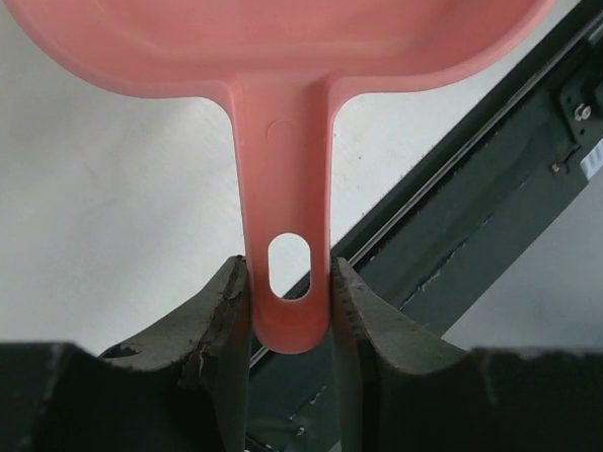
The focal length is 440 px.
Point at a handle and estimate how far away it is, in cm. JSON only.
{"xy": [281, 115], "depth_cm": 11.1}
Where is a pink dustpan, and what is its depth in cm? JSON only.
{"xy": [278, 39], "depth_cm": 12.2}
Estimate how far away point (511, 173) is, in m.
0.409
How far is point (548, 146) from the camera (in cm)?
41.6
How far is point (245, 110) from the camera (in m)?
0.111
